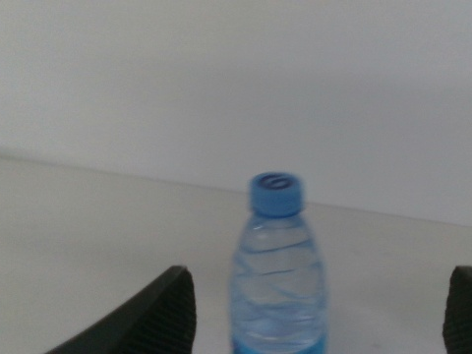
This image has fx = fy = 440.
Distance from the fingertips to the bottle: 129 mm.
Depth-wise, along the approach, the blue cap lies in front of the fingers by 118 mm.
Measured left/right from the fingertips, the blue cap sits 20 mm to the left.
